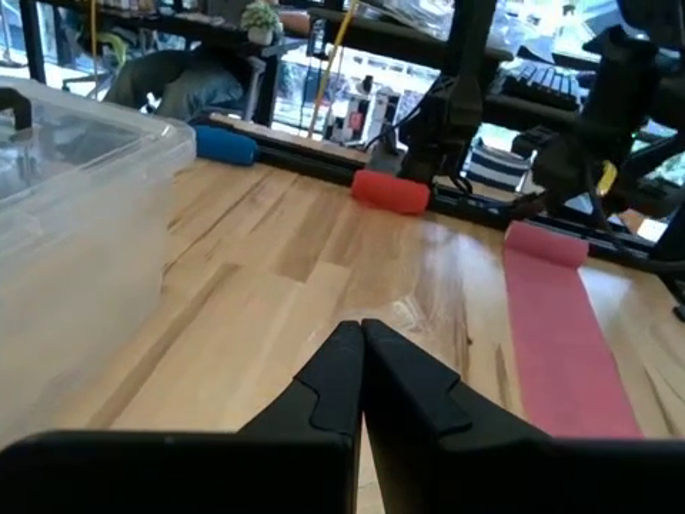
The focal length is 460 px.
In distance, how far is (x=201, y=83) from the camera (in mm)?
2512

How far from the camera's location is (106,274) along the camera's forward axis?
314 millimetres

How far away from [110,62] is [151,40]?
78.7cm

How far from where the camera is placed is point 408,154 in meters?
0.696

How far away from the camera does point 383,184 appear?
0.692m

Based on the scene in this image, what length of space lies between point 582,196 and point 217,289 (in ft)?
1.312

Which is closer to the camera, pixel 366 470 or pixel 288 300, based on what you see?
pixel 366 470

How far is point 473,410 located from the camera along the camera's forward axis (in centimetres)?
6.4

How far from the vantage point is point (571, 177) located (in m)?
0.500

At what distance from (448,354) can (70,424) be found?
32.7cm

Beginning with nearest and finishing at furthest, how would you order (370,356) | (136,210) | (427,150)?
1. (370,356)
2. (136,210)
3. (427,150)

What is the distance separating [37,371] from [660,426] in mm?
511

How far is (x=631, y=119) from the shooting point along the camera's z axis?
0.479 meters

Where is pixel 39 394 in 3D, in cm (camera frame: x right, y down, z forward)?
(-20.0, 9.1, 28.4)

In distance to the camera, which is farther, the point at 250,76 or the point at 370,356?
the point at 250,76

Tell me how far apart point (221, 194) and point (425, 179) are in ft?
0.996

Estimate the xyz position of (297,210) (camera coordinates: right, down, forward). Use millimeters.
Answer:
(-64, -65, 642)

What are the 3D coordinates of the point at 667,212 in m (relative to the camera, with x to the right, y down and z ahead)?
(0.328, -0.045, 0.491)

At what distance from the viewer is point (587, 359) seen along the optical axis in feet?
1.637

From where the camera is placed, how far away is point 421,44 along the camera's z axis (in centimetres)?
108.4

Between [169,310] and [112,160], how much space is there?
17.9 centimetres

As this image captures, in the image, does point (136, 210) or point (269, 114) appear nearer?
point (136, 210)

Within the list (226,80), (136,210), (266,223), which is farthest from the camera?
(226,80)
